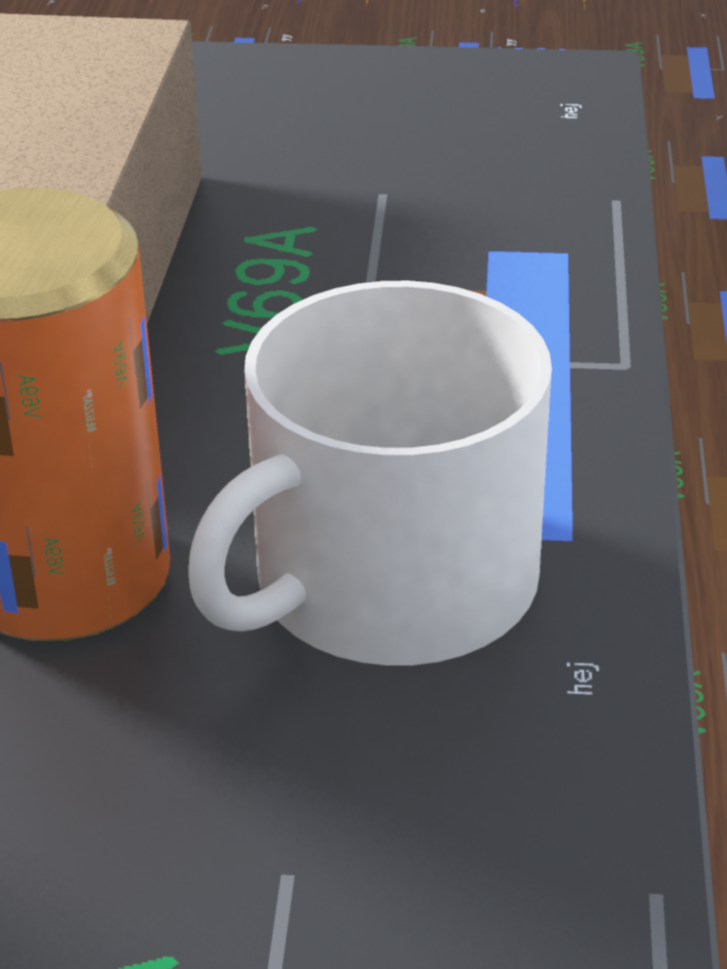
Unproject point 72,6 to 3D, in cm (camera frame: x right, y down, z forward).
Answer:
(-46.8, -77.0, 301.0)

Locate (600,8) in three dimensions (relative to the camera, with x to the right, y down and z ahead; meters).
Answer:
(0.377, -0.756, 2.975)

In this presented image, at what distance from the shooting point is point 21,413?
504 mm

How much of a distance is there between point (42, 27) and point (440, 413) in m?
0.260

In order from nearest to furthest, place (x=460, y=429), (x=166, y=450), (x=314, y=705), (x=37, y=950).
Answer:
(x=37, y=950), (x=314, y=705), (x=460, y=429), (x=166, y=450)

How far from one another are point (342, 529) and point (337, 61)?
405 mm

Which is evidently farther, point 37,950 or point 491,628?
point 491,628

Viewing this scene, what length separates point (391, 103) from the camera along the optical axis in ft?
2.744

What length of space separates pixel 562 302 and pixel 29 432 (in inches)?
10.37

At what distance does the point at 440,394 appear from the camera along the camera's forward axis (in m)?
0.592

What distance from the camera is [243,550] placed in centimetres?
59.4

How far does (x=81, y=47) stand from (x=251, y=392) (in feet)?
0.834

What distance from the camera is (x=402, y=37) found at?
2.902 m

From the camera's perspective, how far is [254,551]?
0.594m

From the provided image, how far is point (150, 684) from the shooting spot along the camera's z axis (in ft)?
1.794

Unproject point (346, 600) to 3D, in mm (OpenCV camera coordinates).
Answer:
(-5, 33, 540)

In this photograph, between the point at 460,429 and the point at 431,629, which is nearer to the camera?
the point at 431,629

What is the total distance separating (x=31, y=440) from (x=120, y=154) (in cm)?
17.8

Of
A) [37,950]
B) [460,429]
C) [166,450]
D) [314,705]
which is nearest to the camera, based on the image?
[37,950]

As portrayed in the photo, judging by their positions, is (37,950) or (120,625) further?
(120,625)

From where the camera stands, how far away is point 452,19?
2.951 meters

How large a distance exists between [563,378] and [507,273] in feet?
0.239

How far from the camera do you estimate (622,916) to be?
0.478 meters
